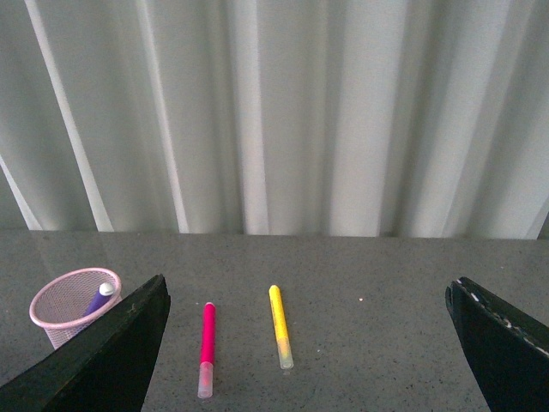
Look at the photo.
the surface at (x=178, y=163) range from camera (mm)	582
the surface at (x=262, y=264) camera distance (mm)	576
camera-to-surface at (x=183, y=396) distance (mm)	375
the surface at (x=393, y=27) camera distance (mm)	460
